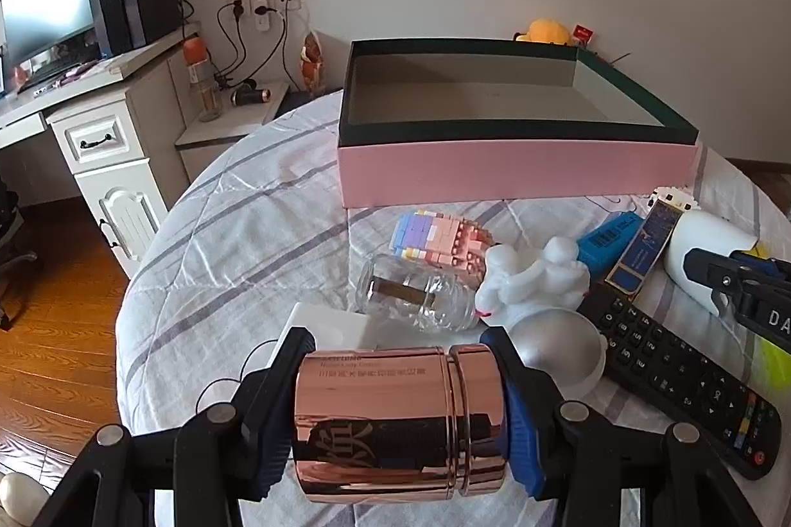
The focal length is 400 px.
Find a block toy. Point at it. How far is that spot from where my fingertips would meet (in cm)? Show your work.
Where the fingertips would meet: pixel (392, 337), depth ≈ 13.1 cm
Block toy: pixel (437, 235), depth ≈ 17.8 cm
Forward = object depth - fingertip depth = 17.8 - 13.1 = 4.7 cm
Right of the fingertips ≈ 2.0 cm
Down from the fingertips ≈ -3.4 cm
Total distance = √(forward² + right² + down²) = √(4.7² + 2.0² + (-3.4)²) = 6.1 cm
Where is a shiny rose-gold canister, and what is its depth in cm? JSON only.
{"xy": [400, 431], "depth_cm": 8.2}
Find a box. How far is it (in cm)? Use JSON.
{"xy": [514, 174], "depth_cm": 25.8}
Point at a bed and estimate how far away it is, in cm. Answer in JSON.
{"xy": [249, 248], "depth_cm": 23.3}
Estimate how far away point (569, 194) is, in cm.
27.0
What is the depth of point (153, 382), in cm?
16.0
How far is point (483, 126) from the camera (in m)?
0.237
